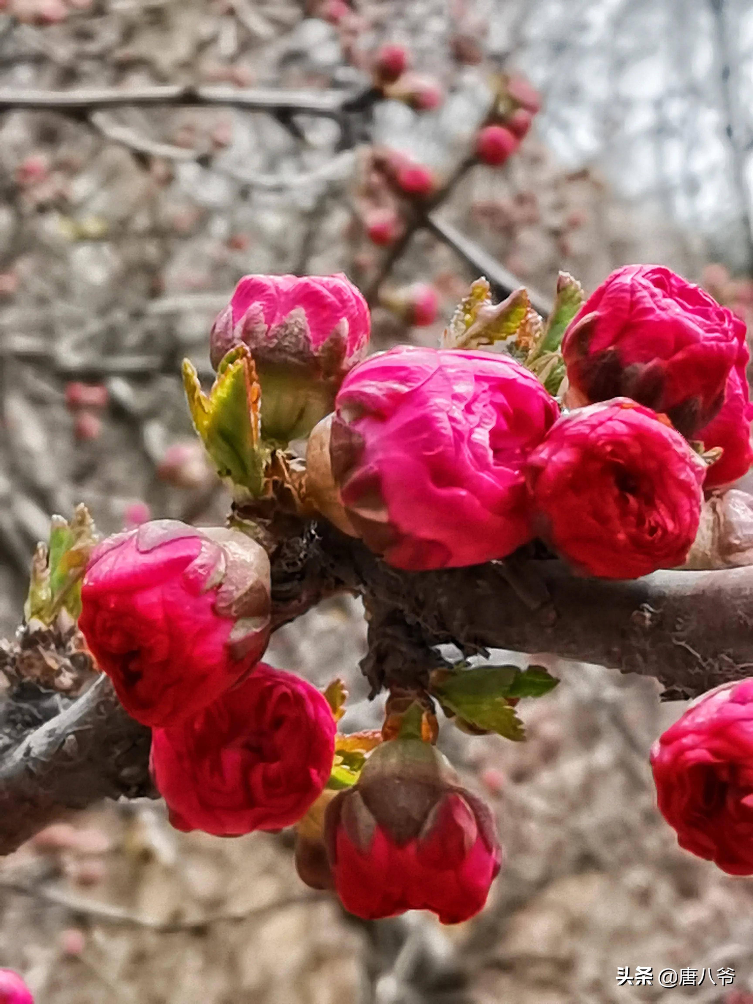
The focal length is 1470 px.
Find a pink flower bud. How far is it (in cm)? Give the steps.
Pixel: (439, 454)
Edge pixels: (421, 568), (453, 349)
Apparent size = sqrt((453 - 421)^2 + (568 - 349)^2) = 221 px
True size: about 1.4 cm
Depth = focal length * true size / apparent size = 1470 * 1.4 / 221 = 9.3 cm
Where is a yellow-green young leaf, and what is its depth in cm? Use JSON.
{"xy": [231, 420], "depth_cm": 10.1}
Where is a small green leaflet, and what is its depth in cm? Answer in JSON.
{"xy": [491, 695], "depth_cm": 10.6}
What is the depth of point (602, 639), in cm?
9.5
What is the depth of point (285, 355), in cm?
10.6
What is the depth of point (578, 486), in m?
0.087
